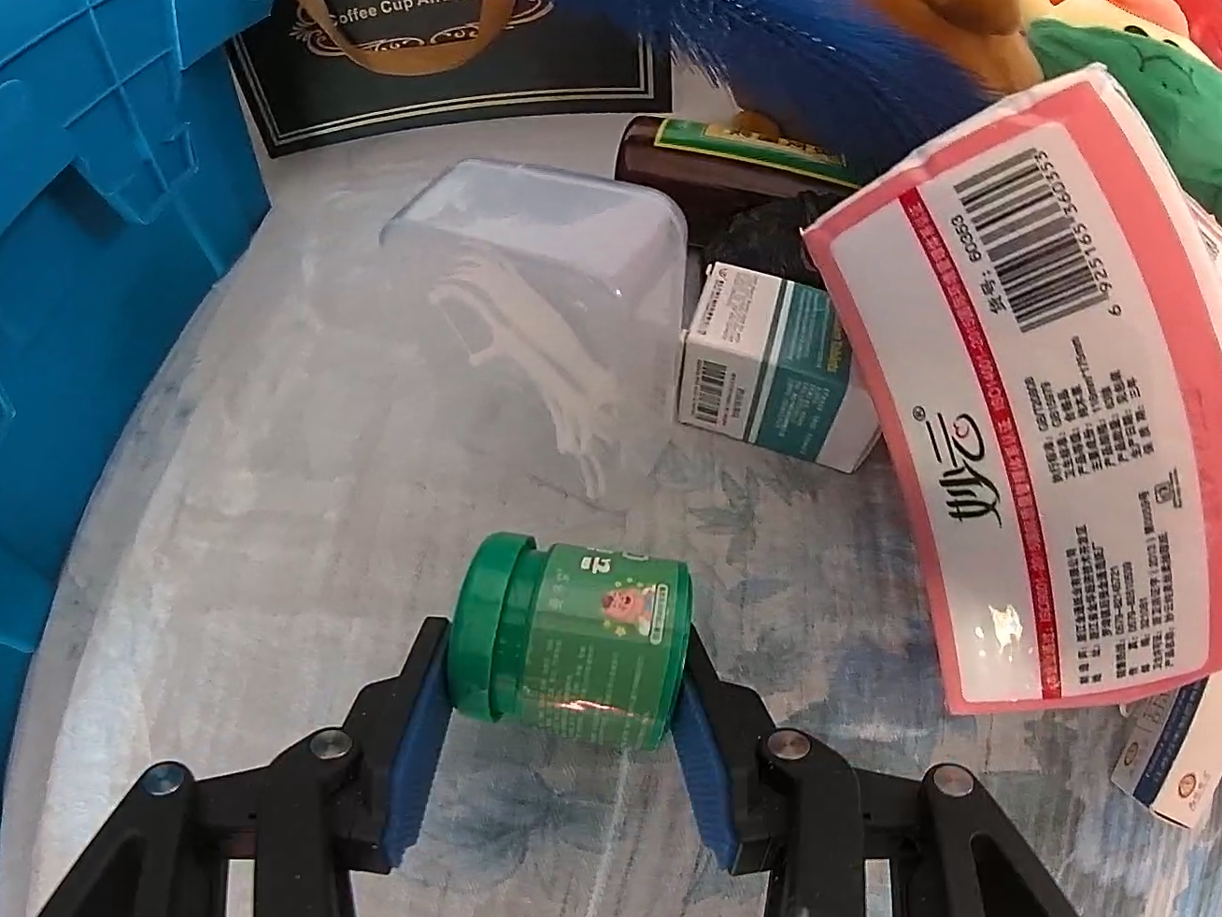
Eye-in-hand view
Sorting by position in the frame with the highest in the image listed first, which of the brown bottle near (x=703, y=165) or the green screw cap near (x=575, y=641) comes first?
1. the brown bottle 2. the green screw cap
Answer: 1.
Scanning this photo from bottom to top, which do you reach first, the brown bottle near (x=703, y=165) or the green screw cap near (x=575, y=641)?
1. the brown bottle 2. the green screw cap
Answer: 2.
